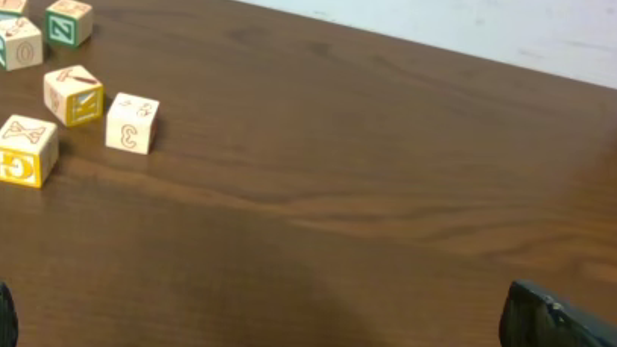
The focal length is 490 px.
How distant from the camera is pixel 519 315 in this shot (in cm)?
9.7

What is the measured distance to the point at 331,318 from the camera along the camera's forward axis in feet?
0.949

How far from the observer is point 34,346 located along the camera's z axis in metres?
0.224

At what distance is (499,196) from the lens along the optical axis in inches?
16.89

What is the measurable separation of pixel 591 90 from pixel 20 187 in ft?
2.189

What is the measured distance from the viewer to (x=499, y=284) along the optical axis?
0.353 meters

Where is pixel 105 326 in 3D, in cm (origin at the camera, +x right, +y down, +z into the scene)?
(-10.3, 7.8, 24.3)

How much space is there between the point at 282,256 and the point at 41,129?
170 mm

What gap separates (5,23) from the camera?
13.94 inches

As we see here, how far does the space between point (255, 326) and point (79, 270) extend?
10.1cm

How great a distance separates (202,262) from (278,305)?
0.165ft

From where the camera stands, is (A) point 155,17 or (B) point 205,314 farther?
(A) point 155,17

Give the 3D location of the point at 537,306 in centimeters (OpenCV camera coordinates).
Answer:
(4.0, 2.3, 9.2)

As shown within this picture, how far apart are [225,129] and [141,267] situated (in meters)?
0.147

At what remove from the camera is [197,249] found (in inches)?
11.63

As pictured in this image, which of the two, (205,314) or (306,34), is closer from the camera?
(205,314)

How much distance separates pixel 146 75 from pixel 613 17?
558 mm

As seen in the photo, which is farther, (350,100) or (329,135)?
(350,100)

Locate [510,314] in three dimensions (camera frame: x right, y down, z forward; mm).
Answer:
(38, 27, 101)

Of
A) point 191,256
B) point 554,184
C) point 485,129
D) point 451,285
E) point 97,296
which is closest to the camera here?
point 97,296

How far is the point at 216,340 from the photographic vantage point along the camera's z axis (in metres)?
0.257

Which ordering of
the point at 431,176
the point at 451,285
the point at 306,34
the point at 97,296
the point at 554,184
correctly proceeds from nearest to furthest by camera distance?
the point at 97,296 → the point at 451,285 → the point at 431,176 → the point at 554,184 → the point at 306,34

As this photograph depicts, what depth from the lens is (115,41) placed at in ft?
1.431
